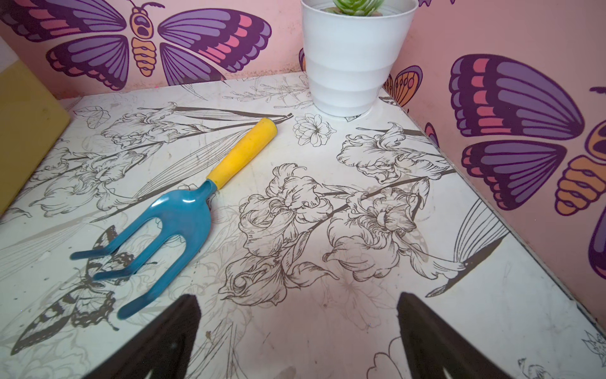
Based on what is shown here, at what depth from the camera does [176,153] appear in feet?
0.847

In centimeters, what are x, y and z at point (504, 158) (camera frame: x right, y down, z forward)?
(23.3, -2.8, 23.9)

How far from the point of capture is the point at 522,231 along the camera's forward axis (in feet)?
0.766

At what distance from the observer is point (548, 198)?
207 millimetres

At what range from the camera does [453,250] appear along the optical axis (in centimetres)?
18.9

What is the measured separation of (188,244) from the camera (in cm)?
18.2

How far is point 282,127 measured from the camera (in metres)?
0.288

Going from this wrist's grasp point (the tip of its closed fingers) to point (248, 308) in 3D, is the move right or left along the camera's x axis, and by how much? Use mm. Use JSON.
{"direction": "left", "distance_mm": 38}

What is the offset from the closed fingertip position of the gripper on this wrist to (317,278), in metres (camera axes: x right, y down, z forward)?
(0.015, 0.019, 0.078)

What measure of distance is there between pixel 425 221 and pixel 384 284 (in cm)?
7.7

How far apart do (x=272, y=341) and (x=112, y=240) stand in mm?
165

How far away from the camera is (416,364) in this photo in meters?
0.083

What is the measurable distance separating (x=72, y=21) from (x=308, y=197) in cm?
41.1

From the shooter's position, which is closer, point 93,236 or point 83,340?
point 83,340

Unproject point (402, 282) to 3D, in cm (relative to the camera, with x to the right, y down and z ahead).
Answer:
(8.5, 7.3, 17.2)

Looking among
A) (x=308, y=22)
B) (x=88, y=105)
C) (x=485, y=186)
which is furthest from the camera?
(x=88, y=105)

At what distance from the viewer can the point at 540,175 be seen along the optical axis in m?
0.209

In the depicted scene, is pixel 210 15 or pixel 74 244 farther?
pixel 210 15

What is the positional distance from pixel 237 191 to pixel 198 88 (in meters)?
0.221

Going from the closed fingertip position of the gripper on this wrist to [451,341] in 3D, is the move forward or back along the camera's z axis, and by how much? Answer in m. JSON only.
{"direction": "back", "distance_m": 0.029}

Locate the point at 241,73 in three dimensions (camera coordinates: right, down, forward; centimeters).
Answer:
(-10.5, -19.6, 39.9)

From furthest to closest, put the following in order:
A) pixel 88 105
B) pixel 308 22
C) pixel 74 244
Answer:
pixel 88 105, pixel 308 22, pixel 74 244

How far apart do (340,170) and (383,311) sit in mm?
134

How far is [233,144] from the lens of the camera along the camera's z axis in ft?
0.874

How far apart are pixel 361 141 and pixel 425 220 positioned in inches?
4.51

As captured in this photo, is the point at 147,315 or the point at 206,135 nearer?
the point at 147,315

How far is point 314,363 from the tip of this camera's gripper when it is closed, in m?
0.075
